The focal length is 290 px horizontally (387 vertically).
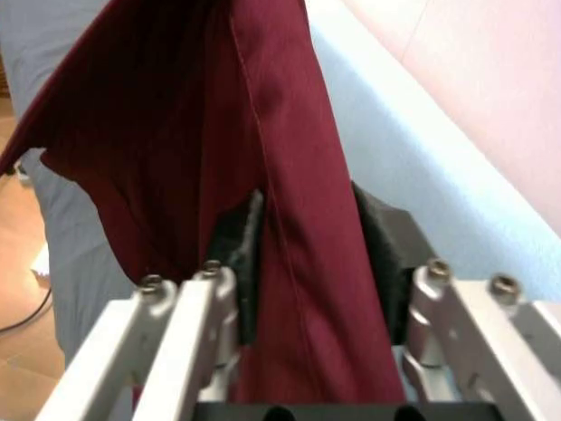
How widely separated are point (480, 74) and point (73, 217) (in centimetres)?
79.5

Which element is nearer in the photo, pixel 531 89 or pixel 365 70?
pixel 531 89

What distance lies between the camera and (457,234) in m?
0.532

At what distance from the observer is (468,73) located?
53.9 cm

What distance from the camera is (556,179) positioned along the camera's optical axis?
0.477 m

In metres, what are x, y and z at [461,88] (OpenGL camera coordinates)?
(0.344, 0.173, -0.554)

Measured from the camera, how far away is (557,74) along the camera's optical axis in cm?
44.5

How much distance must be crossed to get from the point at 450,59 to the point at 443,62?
0.039 ft

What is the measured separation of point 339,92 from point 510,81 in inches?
12.52

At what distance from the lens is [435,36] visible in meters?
0.565

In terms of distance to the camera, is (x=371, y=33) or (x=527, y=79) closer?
(x=527, y=79)

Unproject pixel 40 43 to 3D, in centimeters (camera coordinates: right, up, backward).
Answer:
(-68.7, 35.9, -83.6)

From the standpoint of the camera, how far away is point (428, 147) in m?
0.564

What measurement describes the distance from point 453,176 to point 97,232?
2.252 feet

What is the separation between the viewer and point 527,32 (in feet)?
1.504

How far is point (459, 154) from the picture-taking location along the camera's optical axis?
1.801 ft

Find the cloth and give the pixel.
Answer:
[300, 266]
